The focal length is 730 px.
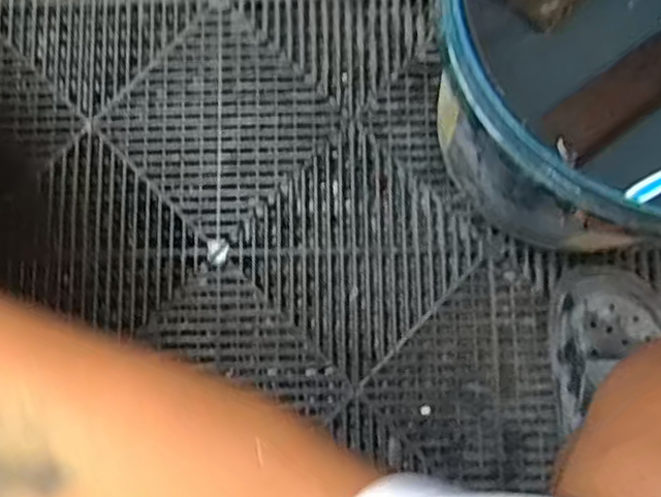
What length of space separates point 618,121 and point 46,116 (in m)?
0.59

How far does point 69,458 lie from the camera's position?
26.8cm

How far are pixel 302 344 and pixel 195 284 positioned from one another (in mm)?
127

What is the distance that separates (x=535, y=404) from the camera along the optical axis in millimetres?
735

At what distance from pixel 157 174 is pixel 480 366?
1.296 feet

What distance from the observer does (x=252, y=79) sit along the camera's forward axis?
79.4 centimetres

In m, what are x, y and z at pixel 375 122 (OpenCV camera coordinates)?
(0.049, -0.136, 0.779)

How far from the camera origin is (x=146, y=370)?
0.936 ft

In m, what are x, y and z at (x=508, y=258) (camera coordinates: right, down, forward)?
(0.185, 0.010, 0.751)

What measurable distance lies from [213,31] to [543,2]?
40.7cm

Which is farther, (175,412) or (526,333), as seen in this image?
(526,333)

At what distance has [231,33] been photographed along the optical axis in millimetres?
802

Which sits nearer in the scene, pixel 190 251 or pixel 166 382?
pixel 166 382

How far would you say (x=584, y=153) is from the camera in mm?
499

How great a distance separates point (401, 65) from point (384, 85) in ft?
0.09

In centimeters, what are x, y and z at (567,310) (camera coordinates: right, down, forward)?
(22.6, 5.9, 69.3)

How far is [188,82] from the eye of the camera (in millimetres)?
796

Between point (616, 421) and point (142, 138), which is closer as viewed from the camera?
point (616, 421)

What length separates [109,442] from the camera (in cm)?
27.1

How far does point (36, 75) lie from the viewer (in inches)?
31.51

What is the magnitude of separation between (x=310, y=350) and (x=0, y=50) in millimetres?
478
